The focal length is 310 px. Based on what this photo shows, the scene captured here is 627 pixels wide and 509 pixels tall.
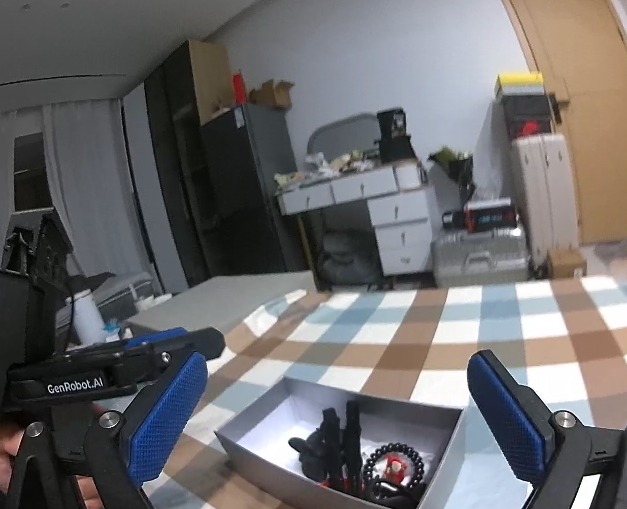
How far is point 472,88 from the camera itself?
5.390ft

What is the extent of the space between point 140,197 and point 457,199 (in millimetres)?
2969

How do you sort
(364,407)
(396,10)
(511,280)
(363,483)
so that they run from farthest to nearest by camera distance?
(396,10) > (511,280) > (364,407) > (363,483)

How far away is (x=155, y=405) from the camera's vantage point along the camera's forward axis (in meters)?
0.074

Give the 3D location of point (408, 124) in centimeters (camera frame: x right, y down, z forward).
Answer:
(63.3, -89.2, 193.7)

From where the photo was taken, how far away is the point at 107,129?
2.796 m

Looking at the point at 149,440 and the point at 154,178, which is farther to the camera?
the point at 154,178

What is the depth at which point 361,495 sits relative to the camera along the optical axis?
0.175 m

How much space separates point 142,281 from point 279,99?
65.25 inches

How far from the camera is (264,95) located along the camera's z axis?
223.9 cm

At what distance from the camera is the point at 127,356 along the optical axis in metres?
0.126

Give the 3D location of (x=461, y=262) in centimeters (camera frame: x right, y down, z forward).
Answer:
(69.1, 3.4, 135.6)

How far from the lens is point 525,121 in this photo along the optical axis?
4.131 ft

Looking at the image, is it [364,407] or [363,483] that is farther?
[364,407]

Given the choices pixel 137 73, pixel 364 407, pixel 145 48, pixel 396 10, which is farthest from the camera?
pixel 137 73

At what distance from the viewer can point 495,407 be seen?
0.256 feet

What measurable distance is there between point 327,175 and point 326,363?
1590 mm

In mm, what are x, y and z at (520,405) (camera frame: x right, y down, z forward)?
(58, 43, 67)

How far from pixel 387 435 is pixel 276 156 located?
2207 mm

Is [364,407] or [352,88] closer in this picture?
[364,407]

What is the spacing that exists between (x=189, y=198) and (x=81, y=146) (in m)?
1.614

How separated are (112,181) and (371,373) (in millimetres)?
3550

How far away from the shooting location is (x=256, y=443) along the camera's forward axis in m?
0.258
